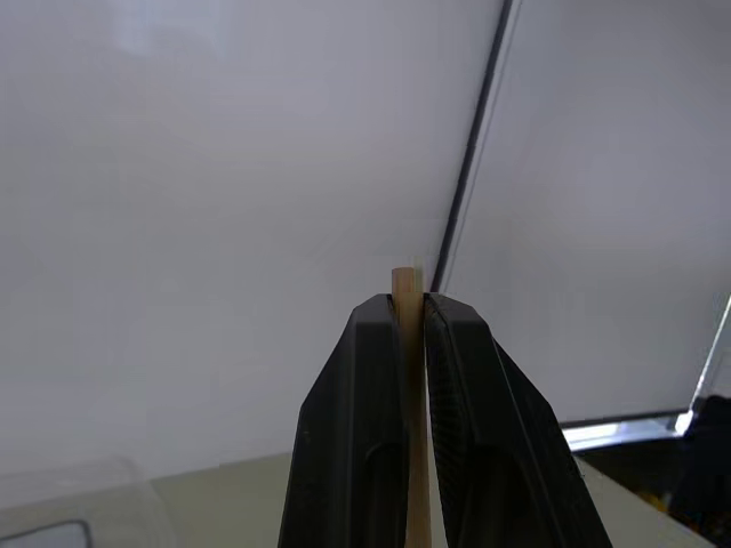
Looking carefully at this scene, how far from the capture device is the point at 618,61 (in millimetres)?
796

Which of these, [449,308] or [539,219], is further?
[539,219]

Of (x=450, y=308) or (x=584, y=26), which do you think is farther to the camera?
(x=584, y=26)

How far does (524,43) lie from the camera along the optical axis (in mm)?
720

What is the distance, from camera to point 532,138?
77.3 centimetres

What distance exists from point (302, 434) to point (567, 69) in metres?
0.866

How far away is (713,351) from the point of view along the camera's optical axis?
4.196 ft

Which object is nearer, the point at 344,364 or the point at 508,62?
the point at 344,364

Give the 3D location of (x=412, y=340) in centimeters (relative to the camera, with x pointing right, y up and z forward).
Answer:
(1.0, -1.3, 9.4)

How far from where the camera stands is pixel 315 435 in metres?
0.063

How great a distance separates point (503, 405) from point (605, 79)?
3.011 feet

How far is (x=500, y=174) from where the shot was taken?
0.769m

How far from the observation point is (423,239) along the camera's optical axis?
74.9 centimetres

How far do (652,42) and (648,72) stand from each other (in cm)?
5.0

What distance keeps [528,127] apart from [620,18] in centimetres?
25.4

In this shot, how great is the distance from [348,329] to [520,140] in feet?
2.550

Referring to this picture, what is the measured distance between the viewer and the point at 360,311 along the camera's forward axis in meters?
0.085

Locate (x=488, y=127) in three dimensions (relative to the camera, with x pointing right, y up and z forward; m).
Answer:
(0.203, 0.247, 0.743)

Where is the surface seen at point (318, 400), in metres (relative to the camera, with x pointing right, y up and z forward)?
(-0.007, -0.018, 0.068)

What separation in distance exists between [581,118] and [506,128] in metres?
0.162

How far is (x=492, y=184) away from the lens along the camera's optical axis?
768mm
